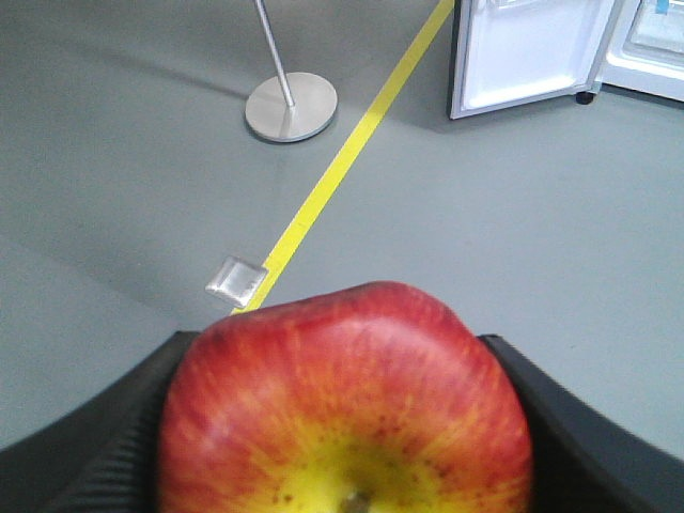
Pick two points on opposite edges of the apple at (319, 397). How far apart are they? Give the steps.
Real size ≈ 6.2 cm
Opposite edges: (167, 397), (516, 397)
Apparent size = 516 - 167 = 349 px
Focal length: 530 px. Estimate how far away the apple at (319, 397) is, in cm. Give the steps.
Distance = focal length × real size / apparent size = 530 × 6.2 / 349 = 9.4 cm
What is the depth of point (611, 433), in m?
0.084
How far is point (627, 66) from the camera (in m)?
1.404
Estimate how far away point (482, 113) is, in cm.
149.3
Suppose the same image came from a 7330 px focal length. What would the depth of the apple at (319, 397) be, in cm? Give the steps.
Distance = focal length × real size / apparent size = 7330 × 6.2 / 349 = 130.2 cm
